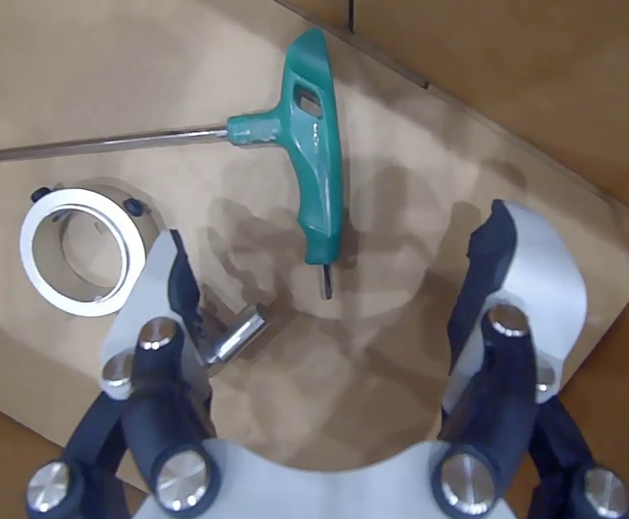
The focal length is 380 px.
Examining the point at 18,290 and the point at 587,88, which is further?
the point at 18,290

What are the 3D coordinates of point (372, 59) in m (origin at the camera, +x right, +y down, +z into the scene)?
(0.019, -0.071, 0.124)

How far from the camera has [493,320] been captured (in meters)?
0.08

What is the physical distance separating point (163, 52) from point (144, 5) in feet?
0.06

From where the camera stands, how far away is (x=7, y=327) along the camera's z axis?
170mm

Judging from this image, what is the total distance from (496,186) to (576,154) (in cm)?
2.9

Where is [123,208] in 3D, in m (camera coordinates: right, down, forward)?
(-0.071, -0.019, 0.139)

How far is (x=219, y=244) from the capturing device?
0.15 metres

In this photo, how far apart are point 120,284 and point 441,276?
12.2 centimetres

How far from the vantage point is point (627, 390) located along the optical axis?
0.12 m

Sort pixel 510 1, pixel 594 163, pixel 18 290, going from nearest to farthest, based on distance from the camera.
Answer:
pixel 510 1 < pixel 594 163 < pixel 18 290

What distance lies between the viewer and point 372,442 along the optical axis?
169mm

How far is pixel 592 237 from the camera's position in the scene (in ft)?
0.44

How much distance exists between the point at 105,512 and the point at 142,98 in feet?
0.42

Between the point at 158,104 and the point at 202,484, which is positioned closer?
the point at 202,484

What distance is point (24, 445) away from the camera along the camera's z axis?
0.18 metres

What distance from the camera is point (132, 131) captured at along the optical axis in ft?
0.46

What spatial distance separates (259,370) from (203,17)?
0.14 meters

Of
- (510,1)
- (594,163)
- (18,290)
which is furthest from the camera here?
(18,290)

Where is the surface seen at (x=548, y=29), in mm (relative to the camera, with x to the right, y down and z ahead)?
(43, -43, 60)

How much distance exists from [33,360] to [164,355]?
131mm

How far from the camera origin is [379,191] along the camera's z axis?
13.7 cm

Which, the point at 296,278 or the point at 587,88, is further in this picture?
the point at 296,278
